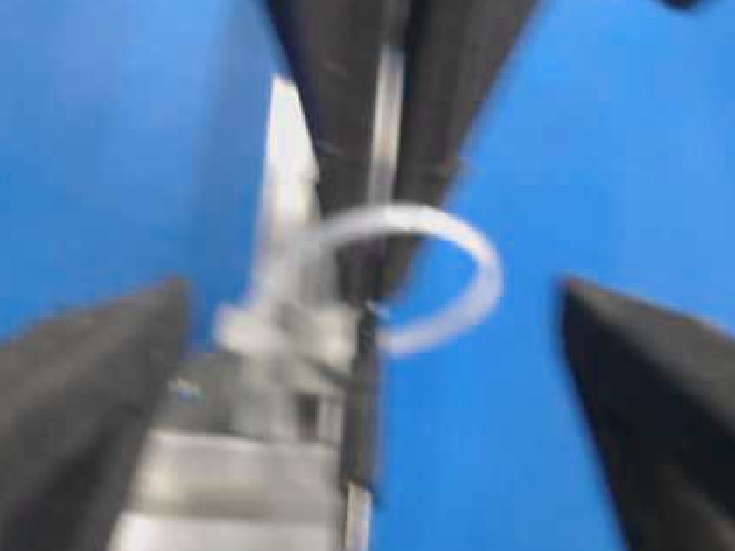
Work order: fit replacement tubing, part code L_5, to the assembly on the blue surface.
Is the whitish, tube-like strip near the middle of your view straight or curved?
It is curved into a loop.
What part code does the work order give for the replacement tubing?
The work order gives the part code L_5.
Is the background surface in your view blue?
Yes, it's blue.
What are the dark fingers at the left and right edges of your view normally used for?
They are normally used for gripping and holding objects.
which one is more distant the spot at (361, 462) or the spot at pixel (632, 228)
spot at pixel (632, 228)
